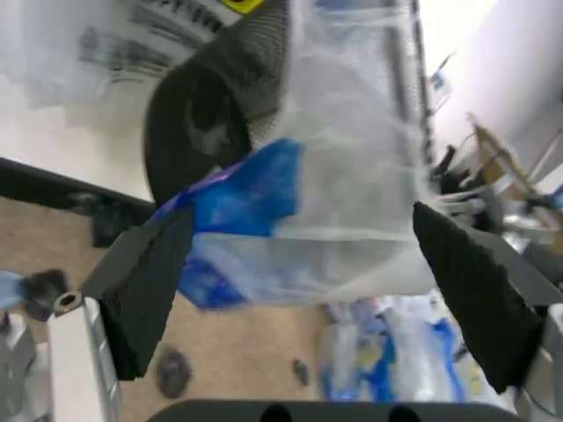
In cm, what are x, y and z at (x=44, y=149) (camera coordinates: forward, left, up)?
(39.3, 32.8, 6.7)

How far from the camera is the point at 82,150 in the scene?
0.416 metres

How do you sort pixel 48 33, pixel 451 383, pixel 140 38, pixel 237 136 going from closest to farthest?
pixel 48 33
pixel 140 38
pixel 237 136
pixel 451 383

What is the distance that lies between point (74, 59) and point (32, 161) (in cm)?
17.7

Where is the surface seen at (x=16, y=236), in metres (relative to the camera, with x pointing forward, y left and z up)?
(0.388, 0.361, -0.023)

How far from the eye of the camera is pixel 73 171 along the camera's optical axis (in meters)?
0.430

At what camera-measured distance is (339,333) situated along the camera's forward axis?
777mm

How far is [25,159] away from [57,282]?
0.442ft

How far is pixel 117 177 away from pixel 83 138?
0.071 meters

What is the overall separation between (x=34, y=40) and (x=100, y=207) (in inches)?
9.62

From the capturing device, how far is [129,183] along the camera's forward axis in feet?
1.582

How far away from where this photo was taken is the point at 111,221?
48.0cm

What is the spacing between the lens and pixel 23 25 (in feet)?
0.831

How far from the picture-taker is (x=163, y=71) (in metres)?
0.369

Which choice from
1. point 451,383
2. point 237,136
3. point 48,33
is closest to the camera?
point 48,33

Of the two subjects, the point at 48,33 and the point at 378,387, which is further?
the point at 378,387

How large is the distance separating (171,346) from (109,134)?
269 mm

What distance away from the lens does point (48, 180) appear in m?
0.417

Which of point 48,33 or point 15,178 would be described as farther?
point 15,178

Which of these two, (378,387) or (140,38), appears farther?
(378,387)

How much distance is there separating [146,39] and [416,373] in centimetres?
67.6

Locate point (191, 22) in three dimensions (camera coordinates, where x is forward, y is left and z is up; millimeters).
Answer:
(346, 108, 175)

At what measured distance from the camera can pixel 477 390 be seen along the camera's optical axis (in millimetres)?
643
